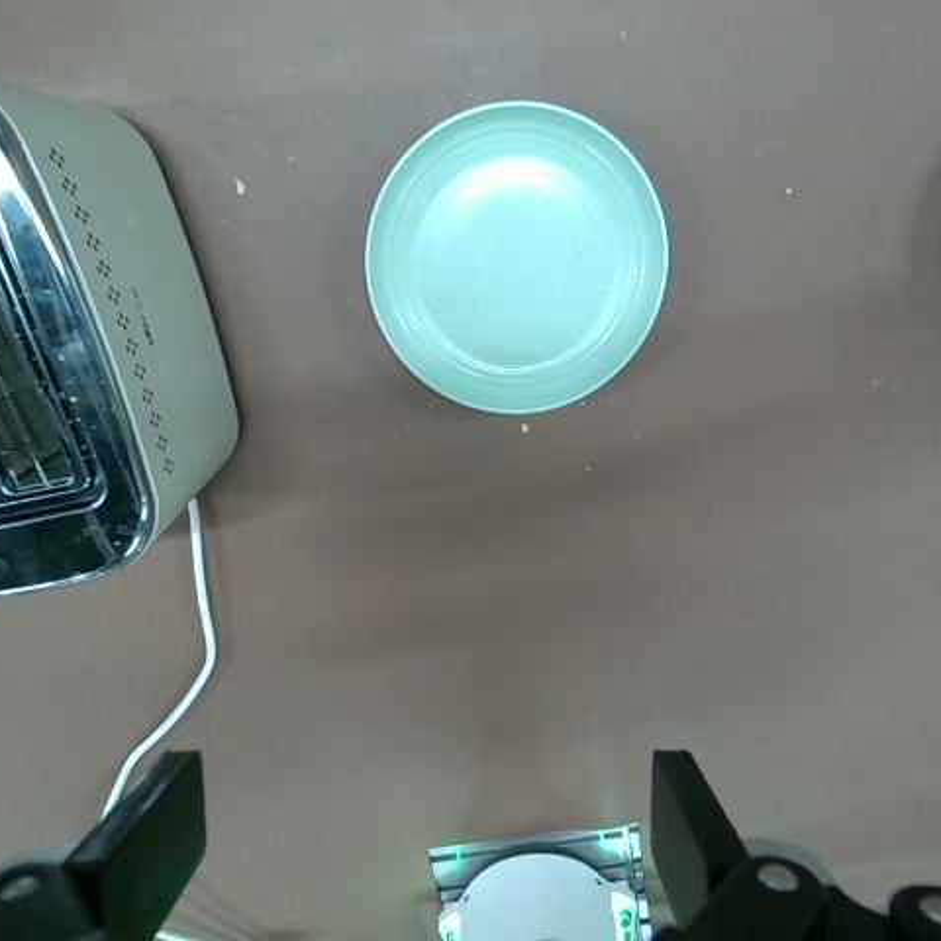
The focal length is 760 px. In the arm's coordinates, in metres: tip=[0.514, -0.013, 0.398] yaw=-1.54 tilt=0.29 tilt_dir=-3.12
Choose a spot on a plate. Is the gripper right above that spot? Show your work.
Plate: at (518, 249)
Spot straight below the gripper: (463, 357)
Offset right in the picture ≈ 0.038 m
Offset up in the picture ≈ 0.072 m
Picture right, in the arm's axes = (cos(yaw), sin(yaw)) = (cos(-1.54), sin(-1.54)) = (0.031, -1.000)
Picture up, in the arm's axes = (-sin(yaw), cos(yaw)) = (1.000, 0.031)
Move = offset right × picture right + offset up × picture up = 0.038 × (0.031, -1.000) + 0.072 × (1.000, 0.031) = (0.073, -0.036) m
Goal = tip + move = (0.514, -0.013) + (0.073, -0.036) = (0.587, -0.049) m
Distance to move = √(0.073² + (-0.036)²) = 0.081 m
Lined up (within 0.02 m)? 0.081 ≥ 0.02, so no
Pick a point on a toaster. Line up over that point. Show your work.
Toaster: at (12, 220)
Spot straight below the gripper: (463, 357)
Offset right in the picture ≈ -0.195 m
Offset up in the picture ≈ 0.106 m
Picture right, in the arm's axes = (cos(yaw), sin(yaw)) = (cos(-1.54), sin(-1.54)) = (0.031, -1.000)
Picture up, in the arm's axes = (-sin(yaw), cos(yaw)) = (1.000, 0.031)
Move = offset right × picture right + offset up × picture up = -0.195 × (0.031, -1.000) + 0.106 × (1.000, 0.031) = (0.100, 0.198) m
Goal = tip + move = (0.514, -0.013) + (0.100, 0.198) = (0.614, 0.185) m
Distance to move = √(0.100² + 0.198²) = 0.222 m
Lined up before the move (within 0.02 m)? 0.222 ≥ 0.02, so no
